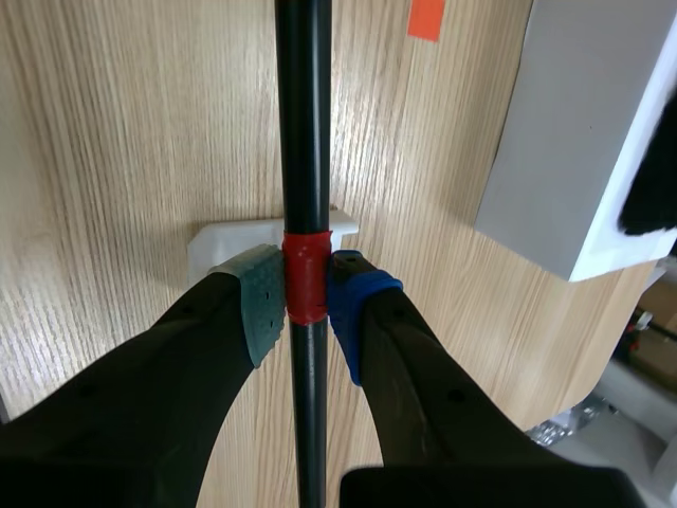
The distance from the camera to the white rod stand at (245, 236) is 8 inches.
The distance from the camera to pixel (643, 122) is 8 inches.
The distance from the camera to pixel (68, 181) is 6 inches.
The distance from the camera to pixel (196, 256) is 7 inches.
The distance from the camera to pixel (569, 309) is 17 inches.
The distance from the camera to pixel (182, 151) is 7 inches.
